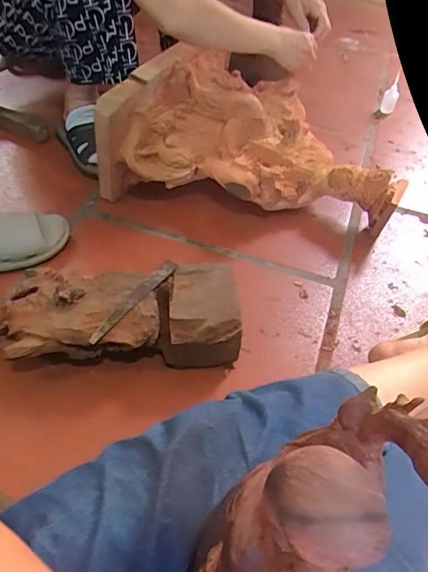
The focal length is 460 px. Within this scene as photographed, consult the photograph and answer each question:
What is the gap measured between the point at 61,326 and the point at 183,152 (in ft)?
1.26

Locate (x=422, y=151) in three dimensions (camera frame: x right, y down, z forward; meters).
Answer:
(0.491, -0.316, 1.082)

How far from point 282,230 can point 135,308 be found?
0.37 m

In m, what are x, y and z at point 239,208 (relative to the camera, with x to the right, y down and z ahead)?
(0.050, -0.153, 0.908)

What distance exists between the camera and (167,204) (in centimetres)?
91.8

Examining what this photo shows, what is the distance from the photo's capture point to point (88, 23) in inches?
31.13

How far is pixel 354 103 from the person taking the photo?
119.2 centimetres

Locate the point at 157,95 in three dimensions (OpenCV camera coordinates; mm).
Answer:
(-102, -340, 820)

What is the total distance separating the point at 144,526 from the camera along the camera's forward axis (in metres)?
0.35

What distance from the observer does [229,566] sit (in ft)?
0.78

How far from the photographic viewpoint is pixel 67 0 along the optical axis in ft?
2.48

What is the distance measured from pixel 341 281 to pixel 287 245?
122mm

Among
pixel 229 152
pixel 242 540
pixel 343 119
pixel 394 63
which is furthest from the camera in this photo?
pixel 394 63

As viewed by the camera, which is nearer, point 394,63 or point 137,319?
point 137,319

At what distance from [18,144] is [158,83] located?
39.1 centimetres

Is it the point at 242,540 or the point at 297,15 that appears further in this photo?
the point at 297,15

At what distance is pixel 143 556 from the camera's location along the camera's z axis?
0.34 metres

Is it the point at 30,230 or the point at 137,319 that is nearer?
the point at 137,319

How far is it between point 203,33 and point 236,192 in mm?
273

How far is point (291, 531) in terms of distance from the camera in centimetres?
19.4

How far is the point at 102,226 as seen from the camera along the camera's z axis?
90.6 centimetres

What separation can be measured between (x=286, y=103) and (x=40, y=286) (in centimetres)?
60.4

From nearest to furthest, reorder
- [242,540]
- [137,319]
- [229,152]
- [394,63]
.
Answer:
[242,540] < [137,319] < [229,152] < [394,63]
